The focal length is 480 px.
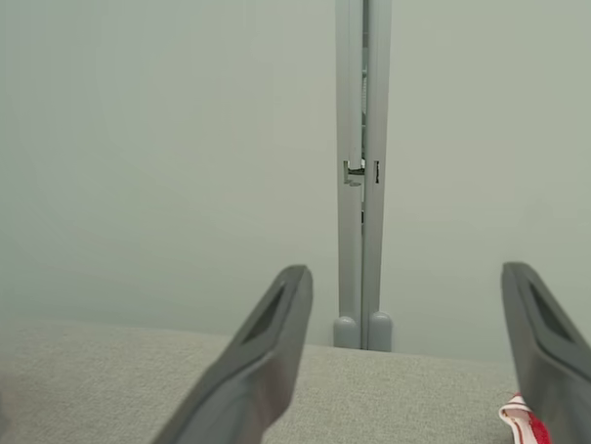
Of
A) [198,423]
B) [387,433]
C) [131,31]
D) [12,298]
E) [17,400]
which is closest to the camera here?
[198,423]

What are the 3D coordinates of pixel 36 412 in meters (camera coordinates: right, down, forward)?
(-0.195, 0.145, 0.397)

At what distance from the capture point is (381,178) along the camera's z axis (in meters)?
0.719

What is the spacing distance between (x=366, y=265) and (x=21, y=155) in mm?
581

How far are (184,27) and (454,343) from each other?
2.080ft

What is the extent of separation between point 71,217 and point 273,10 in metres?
0.474

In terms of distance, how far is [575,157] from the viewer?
63.1 centimetres

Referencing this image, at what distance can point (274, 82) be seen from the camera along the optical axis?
0.708 metres

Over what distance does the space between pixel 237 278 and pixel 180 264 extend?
0.098 metres

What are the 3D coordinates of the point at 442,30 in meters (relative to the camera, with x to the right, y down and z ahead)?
(0.199, -0.262, 0.638)

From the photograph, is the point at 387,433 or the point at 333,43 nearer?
the point at 387,433

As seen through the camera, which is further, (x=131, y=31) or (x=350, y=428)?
(x=131, y=31)

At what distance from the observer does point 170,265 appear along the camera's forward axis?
841mm

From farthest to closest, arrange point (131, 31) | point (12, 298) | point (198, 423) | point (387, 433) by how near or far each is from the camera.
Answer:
1. point (12, 298)
2. point (131, 31)
3. point (387, 433)
4. point (198, 423)

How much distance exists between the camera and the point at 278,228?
770mm

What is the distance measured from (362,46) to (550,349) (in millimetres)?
657

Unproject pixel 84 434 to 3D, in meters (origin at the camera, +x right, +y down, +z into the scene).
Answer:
(-0.149, 0.152, 0.367)

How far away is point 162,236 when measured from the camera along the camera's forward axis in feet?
2.721

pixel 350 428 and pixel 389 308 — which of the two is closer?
pixel 350 428

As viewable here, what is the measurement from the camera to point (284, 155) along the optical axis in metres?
0.734

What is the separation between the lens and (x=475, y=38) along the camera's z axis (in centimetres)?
62.8

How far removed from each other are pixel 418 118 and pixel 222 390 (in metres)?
0.657

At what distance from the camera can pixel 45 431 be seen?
0.373m
